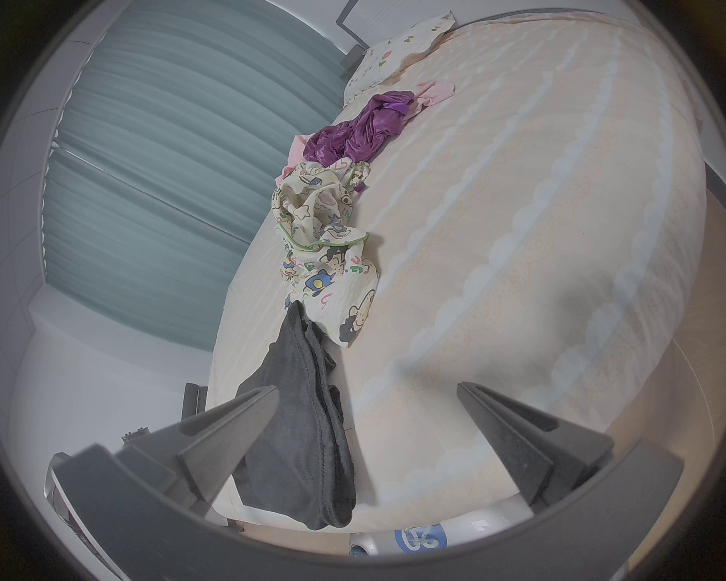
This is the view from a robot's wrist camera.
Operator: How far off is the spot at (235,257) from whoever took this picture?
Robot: Approximately 1572 mm
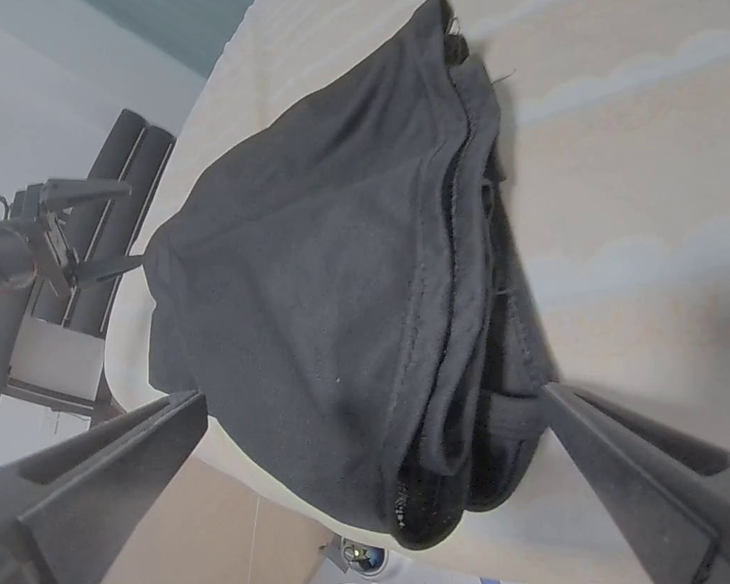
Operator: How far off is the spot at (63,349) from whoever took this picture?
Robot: Approximately 1607 mm
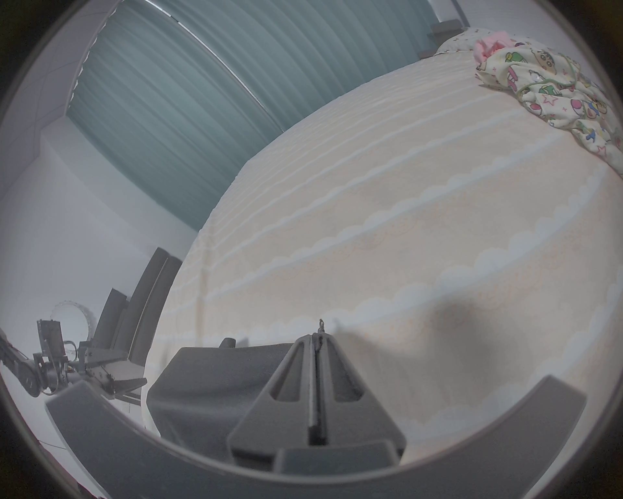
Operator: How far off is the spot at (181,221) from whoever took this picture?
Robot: Approximately 1805 mm
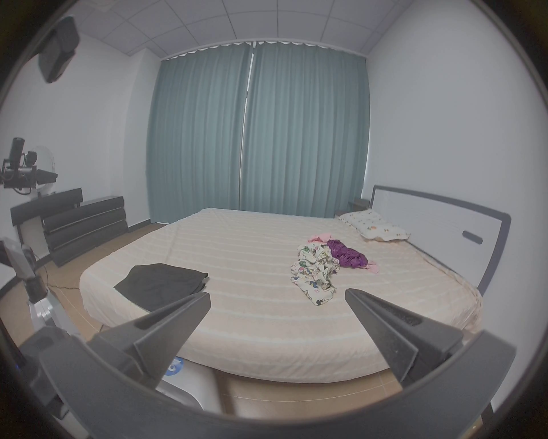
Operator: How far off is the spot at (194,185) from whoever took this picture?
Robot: Approximately 1960 mm
